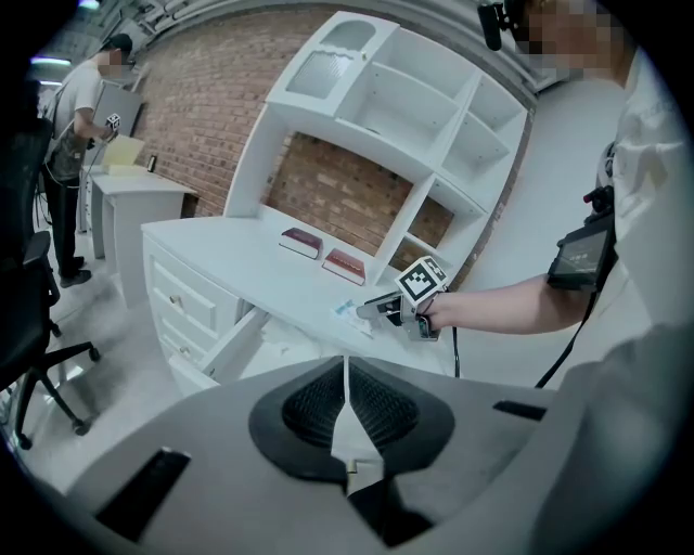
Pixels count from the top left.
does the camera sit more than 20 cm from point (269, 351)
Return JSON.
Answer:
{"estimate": true}
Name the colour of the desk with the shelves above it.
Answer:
White
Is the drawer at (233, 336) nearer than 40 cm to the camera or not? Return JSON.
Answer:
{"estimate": true}
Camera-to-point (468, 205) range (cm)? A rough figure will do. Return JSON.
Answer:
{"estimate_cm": 53}
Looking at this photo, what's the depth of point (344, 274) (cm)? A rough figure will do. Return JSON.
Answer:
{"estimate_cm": 61}
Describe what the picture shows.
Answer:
A fisheye view shows a person using a hand-held gripper with a patterned cube marker at a white desk with shelves against a brick wall, while another person stands at a desk in the background.
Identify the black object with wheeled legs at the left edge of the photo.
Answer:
An office chair
